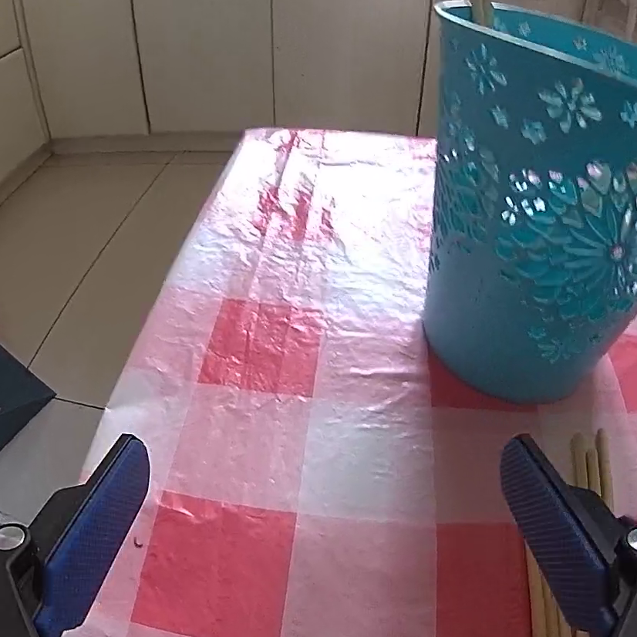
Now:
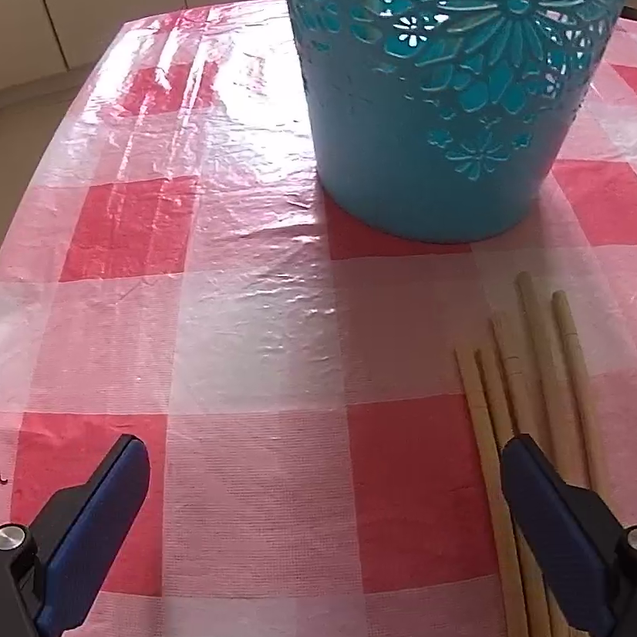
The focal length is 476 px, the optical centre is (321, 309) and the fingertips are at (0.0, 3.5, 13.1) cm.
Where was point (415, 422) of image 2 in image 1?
[484, 540]
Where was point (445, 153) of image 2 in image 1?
[538, 342]
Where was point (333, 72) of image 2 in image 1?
[468, 268]
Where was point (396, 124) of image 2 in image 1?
[507, 318]
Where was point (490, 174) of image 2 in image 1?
[565, 359]
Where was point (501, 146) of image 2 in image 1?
[579, 342]
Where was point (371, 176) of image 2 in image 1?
[476, 347]
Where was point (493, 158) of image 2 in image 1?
[571, 349]
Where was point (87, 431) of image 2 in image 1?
[224, 516]
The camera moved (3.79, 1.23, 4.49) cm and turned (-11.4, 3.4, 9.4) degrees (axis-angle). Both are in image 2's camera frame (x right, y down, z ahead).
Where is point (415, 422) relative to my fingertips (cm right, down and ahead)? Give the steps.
Match in image 1: (484, 540)
Lens distortion: too large to triangulate
Depth by eye ≈ 13.9 cm
Right of the camera = (x - centre x) · depth / focal length = (415 - 321) · 13.9 / 476 = 2.7 cm
Down from the camera = (y - centre y) · depth / focal length = (422 - 309) · 13.9 / 476 = 3.3 cm
From the fingertips = (right, down, depth) - fingertips = (2.7, 3.3, 13.9) - (0.0, 3.5, 13.1) = (2.7, -0.2, 0.8) cm
Between the fingers? maybe
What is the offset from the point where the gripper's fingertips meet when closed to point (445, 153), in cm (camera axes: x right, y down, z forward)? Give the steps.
Match in image 1: (538, 342)
Lens distortion: too large to triangulate
Depth by eye ≈ 14.0 cm
Right of the camera ≈ 3.9 cm
Down from the camera ≈ -4.9 cm
From the fingertips = (right, down, depth) - fingertips = (3.9, -4.9, 14.0) - (0.0, 3.5, 13.1) = (3.9, -8.4, 0.9) cm
Between the fingers? no
